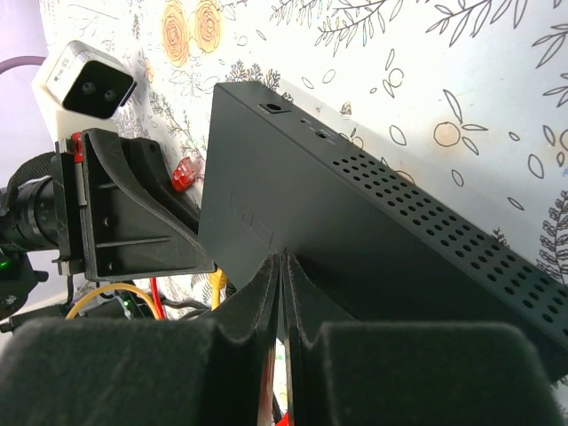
Operator: What's the z-distance of point <327, 83> from the camera?
Robot: It's roughly 142 mm from the lens.
Operator: Check which of point <339, 51> and point <501, 134> is farther from the camera.
Robot: Point <339, 51>, by depth.
Operator: Depth of point <304, 94> from the viewer?
Robot: I'd estimate 152 mm.
Operator: Could you check which is nearer to the camera, point <254, 158> or point <504, 210>?
Robot: Point <504, 210>.
Operator: How far is point <259, 175> from where the picture was taken?
Robot: I'd estimate 151 mm.
Operator: I'm wondering how far point <339, 51> is from point <504, 210>.
Robot: ~82 mm
